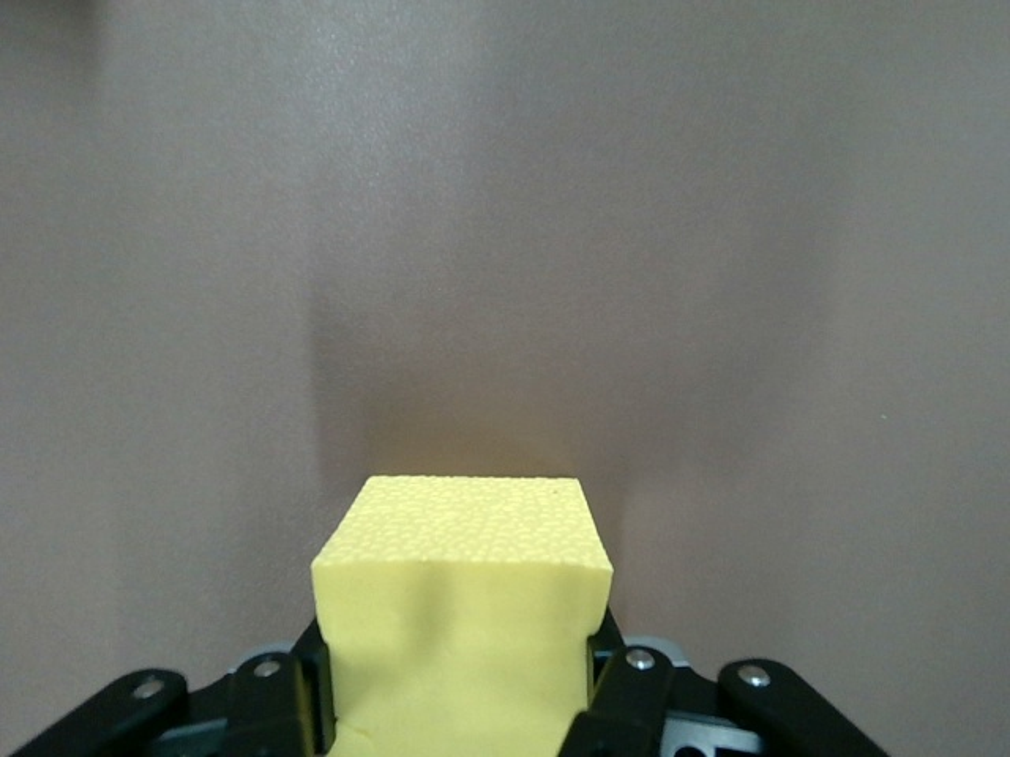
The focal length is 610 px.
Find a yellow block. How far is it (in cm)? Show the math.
Position in the image: (461, 590)
Edges: (317, 616), (602, 616)
Apparent size = 602 - 317 = 285 px
Physical size ≈ 5.5 cm
Depth = focal length × physical size / apparent size = 610 × 5.5 / 285 = 11.8 cm
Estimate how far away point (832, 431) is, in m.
0.181
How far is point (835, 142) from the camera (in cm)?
16.7
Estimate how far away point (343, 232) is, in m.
0.166
